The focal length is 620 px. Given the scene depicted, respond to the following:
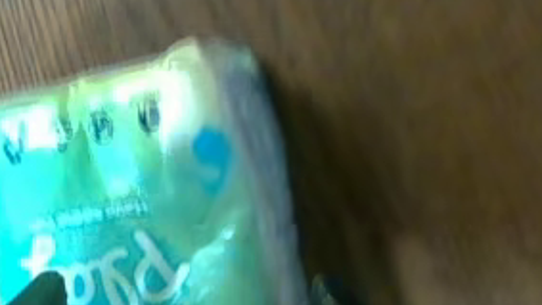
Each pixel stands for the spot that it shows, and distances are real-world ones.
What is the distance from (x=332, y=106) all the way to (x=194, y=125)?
36 mm

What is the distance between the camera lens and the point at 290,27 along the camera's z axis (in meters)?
0.12

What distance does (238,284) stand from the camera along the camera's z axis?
0.09 metres

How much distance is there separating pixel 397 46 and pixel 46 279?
7.2cm

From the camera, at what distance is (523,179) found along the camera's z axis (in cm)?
11.4

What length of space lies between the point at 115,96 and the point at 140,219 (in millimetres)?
19

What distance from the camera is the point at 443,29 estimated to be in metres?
0.11

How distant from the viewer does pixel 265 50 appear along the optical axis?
0.12m

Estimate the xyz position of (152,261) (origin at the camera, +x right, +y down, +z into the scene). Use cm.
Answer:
(-1.8, 1.6, 9.3)

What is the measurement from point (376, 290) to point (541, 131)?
0.132 feet

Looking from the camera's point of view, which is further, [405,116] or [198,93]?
[405,116]

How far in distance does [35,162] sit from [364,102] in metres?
0.06

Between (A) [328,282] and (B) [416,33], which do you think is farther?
(B) [416,33]

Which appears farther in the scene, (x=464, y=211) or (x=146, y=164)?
(x=464, y=211)

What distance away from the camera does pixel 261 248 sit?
0.10m

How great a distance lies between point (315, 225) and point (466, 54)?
0.04 meters

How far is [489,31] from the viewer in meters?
0.11

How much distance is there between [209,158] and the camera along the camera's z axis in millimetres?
92

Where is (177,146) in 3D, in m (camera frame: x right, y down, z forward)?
(-0.014, -0.001, 0.091)

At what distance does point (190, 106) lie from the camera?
90 mm

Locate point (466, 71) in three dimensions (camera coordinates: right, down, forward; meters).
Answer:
(0.034, -0.014, 0.113)
